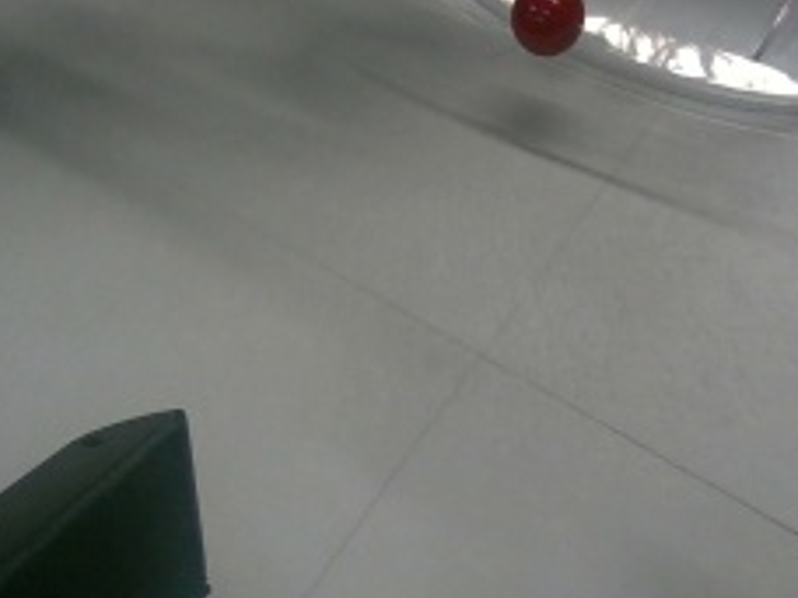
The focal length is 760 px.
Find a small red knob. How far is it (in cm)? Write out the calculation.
Position in the image: (533, 15)
Endpoints: (512, 15), (582, 15)
Size in pixels = 582 - 512 = 70 px
Real size ~ 1.6 cm
Distance from the camera = focal length * real size / size in pixels = 760 * 1.6 / 70 = 17.4 cm
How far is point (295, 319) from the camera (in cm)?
19.9
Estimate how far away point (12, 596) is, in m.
0.06
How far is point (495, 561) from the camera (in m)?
0.16
